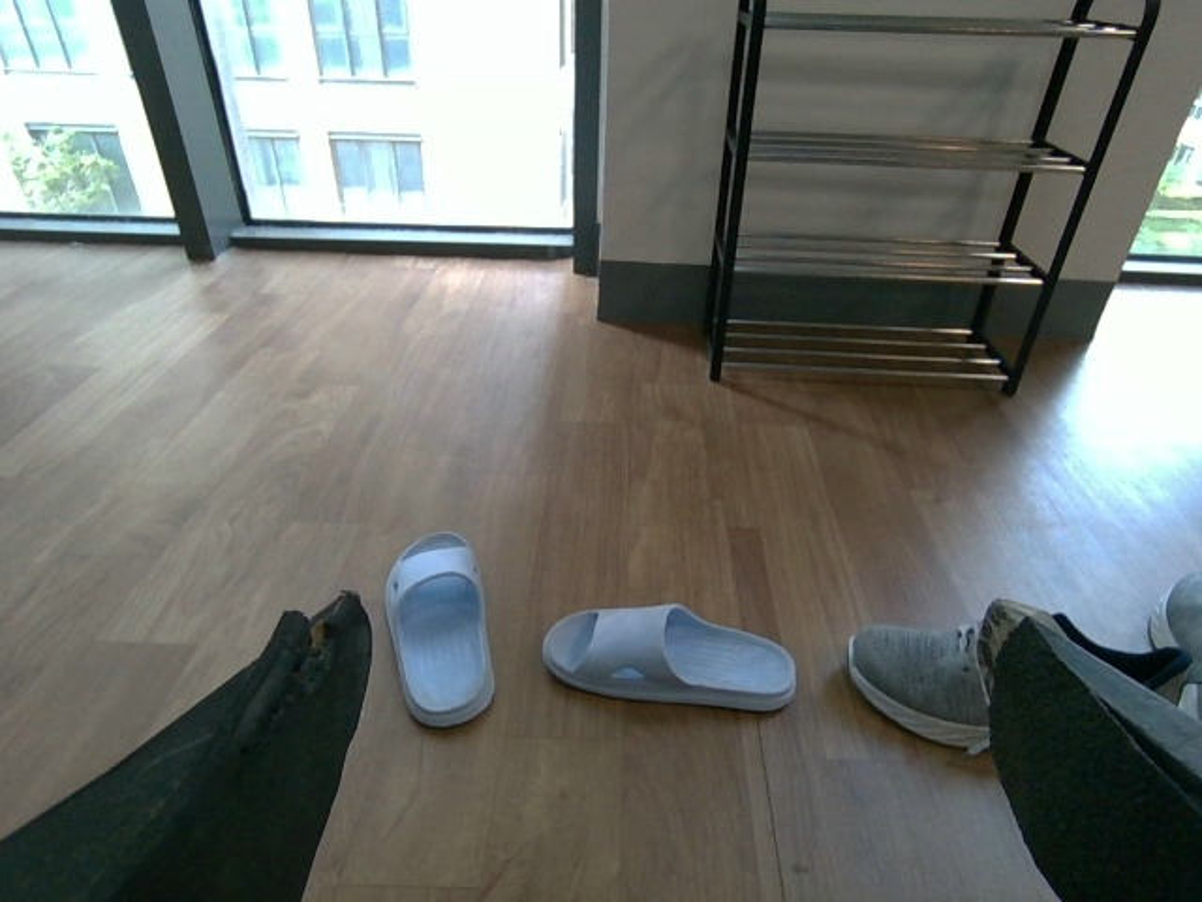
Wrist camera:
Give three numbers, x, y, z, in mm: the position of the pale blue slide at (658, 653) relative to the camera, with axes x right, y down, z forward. 52, 171, 673
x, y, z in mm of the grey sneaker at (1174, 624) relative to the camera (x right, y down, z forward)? 574, 163, 742
